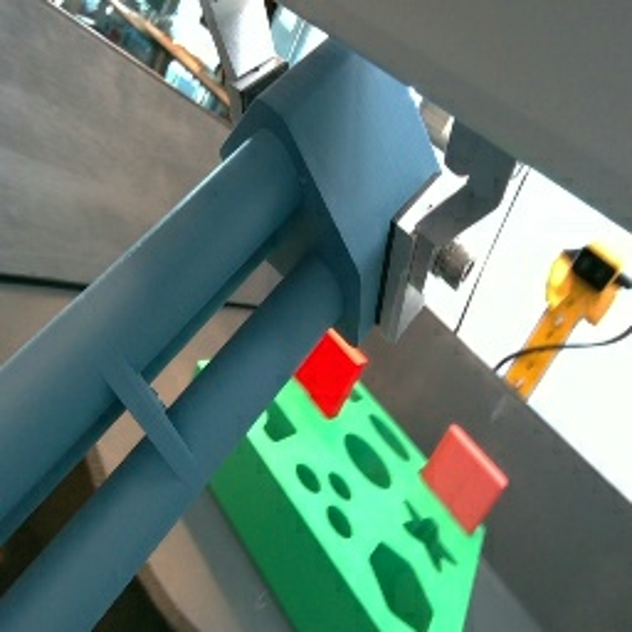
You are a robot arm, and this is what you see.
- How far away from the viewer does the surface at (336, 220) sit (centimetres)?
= 10.7
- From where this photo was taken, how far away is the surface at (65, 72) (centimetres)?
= 37.0
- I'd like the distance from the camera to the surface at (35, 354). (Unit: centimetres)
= 8.3
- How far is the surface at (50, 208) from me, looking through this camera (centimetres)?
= 34.0
